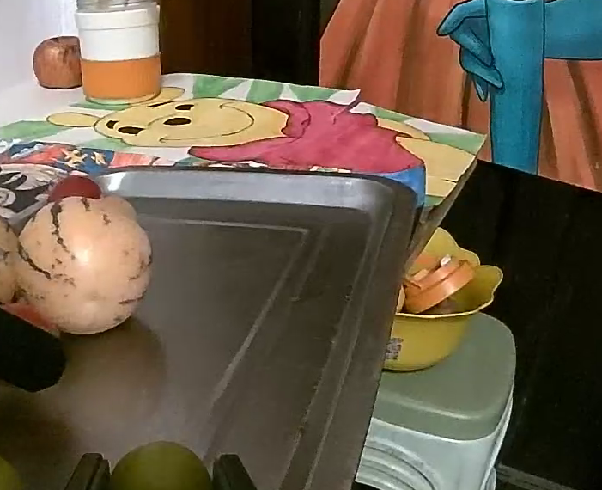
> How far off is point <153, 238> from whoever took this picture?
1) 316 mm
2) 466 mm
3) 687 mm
1
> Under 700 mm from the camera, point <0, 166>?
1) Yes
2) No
1
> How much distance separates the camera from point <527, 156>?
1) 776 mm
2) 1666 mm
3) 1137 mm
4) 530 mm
1
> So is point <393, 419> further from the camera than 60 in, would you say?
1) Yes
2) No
2
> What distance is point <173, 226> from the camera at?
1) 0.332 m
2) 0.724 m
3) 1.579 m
1
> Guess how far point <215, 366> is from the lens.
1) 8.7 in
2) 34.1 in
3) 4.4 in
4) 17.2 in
1
